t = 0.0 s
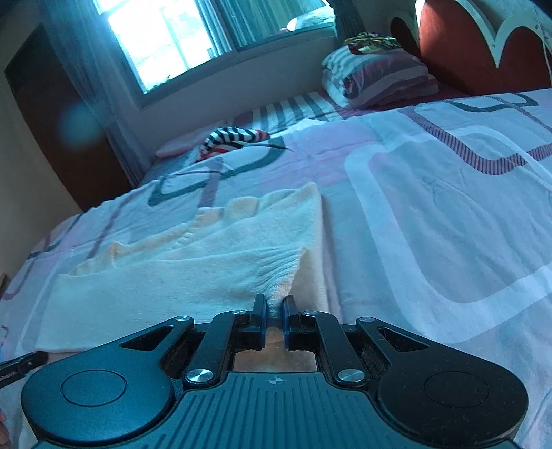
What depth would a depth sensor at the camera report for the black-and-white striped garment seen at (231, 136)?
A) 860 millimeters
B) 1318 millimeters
A)
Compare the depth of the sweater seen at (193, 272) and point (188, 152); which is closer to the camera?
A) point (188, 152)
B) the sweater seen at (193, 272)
B)
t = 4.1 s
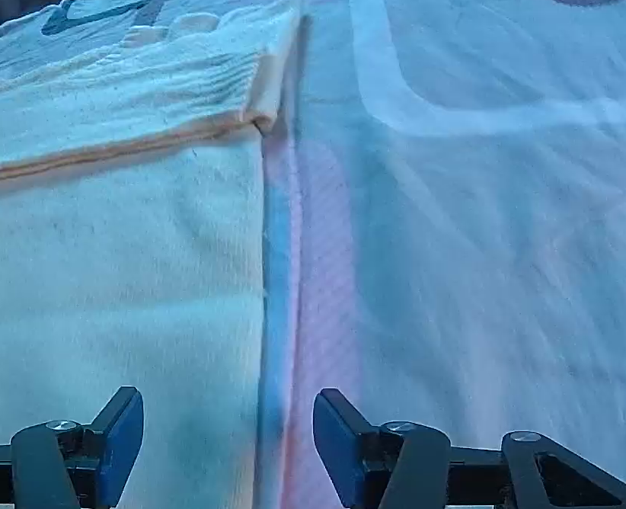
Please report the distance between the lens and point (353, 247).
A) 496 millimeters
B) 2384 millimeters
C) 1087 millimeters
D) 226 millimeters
D)
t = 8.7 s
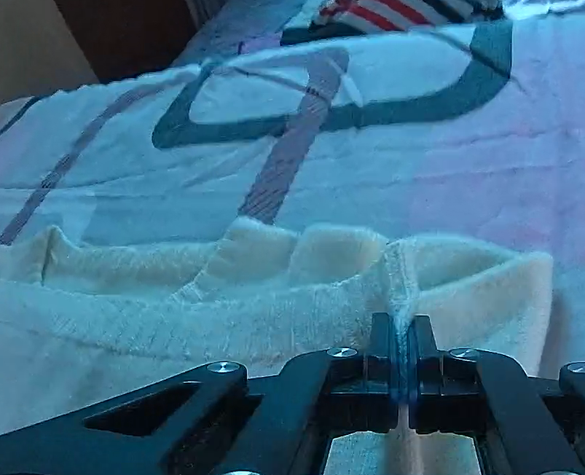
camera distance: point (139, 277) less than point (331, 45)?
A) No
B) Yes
B)
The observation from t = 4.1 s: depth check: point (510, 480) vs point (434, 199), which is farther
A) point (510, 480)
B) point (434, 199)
B)
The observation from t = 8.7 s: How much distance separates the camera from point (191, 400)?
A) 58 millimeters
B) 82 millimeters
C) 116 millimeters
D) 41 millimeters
B)
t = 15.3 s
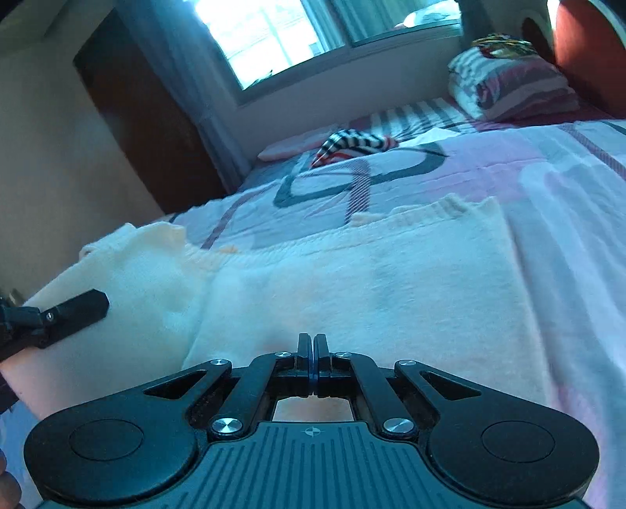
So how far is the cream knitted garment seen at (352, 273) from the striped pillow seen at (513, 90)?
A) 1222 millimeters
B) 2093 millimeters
A)
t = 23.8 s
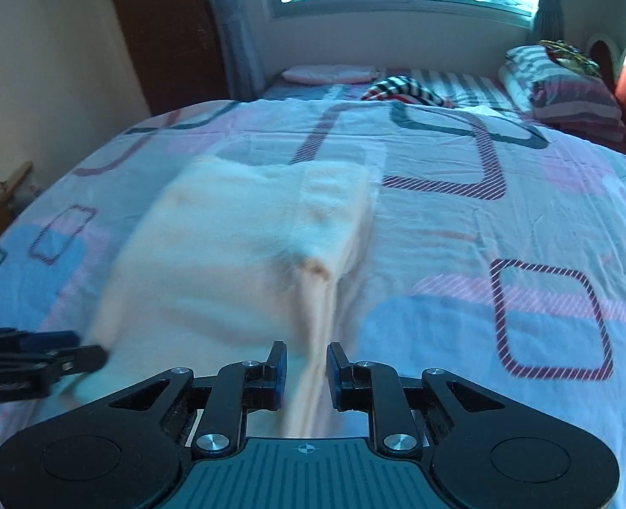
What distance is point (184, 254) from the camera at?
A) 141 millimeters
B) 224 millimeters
B)
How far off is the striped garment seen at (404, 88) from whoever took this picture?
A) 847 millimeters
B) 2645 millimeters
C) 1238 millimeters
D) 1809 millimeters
A)
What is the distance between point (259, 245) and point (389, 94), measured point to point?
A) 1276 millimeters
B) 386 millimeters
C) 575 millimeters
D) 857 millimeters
D)
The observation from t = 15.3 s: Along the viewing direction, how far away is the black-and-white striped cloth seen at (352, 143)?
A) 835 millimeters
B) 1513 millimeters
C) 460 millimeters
A)
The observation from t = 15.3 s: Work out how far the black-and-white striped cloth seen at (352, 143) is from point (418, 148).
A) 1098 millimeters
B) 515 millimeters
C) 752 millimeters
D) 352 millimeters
B)
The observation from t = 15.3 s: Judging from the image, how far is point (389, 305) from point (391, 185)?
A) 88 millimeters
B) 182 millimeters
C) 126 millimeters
B)
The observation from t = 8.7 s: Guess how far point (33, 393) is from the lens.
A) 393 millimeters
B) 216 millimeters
B)
